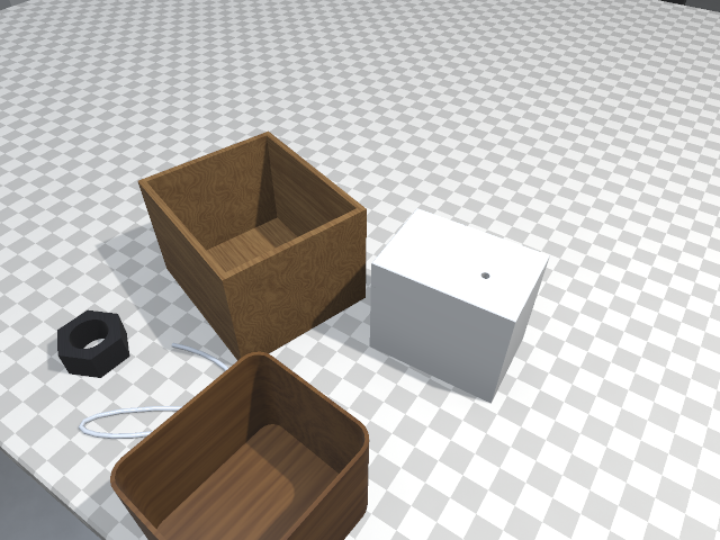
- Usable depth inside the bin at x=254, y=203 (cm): 7.9
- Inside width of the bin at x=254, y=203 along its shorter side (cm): 9.4
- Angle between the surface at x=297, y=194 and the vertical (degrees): 0
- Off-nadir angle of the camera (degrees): 45
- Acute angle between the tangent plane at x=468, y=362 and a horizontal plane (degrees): 90
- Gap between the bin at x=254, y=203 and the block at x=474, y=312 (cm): 2.5
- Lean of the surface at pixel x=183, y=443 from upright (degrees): 0
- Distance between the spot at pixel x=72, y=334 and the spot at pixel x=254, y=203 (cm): 16.4
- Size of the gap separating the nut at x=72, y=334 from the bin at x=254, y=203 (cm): 4.9
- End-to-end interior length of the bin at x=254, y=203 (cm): 11.0
